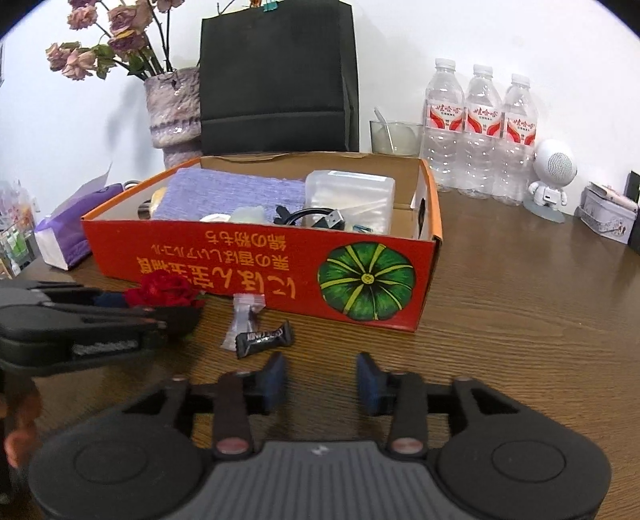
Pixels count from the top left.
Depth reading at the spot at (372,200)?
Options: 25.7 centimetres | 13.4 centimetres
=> 25.7 centimetres
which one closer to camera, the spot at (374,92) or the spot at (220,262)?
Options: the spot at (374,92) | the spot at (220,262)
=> the spot at (220,262)
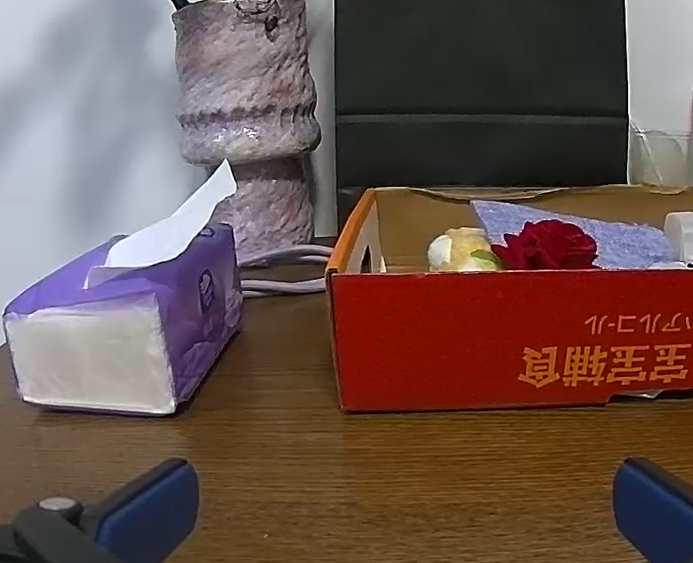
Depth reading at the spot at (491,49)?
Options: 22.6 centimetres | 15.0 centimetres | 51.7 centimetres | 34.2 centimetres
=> 51.7 centimetres
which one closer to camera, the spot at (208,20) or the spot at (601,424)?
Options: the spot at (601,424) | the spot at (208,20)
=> the spot at (601,424)
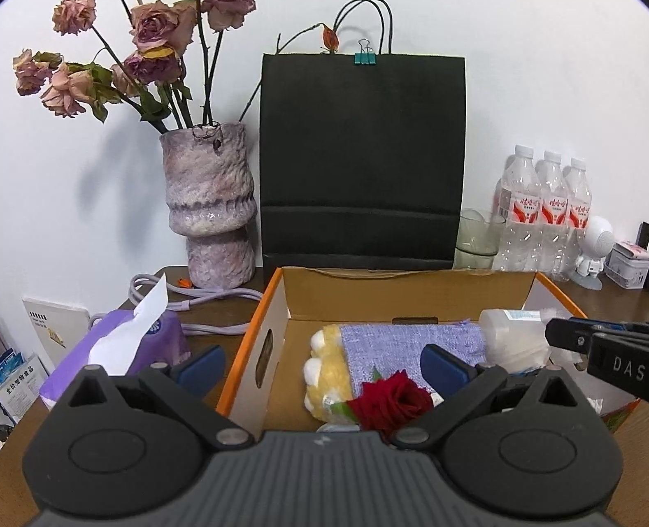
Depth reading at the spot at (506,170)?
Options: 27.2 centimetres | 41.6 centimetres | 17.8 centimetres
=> 41.6 centimetres
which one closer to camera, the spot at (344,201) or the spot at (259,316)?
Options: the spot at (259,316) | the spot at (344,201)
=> the spot at (259,316)
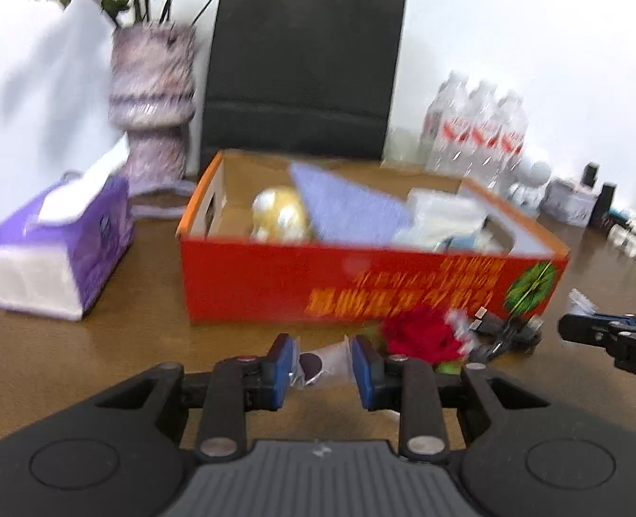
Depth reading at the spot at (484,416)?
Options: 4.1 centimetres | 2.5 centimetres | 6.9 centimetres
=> 6.9 centimetres
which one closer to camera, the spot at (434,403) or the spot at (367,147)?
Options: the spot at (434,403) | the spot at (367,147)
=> the spot at (434,403)
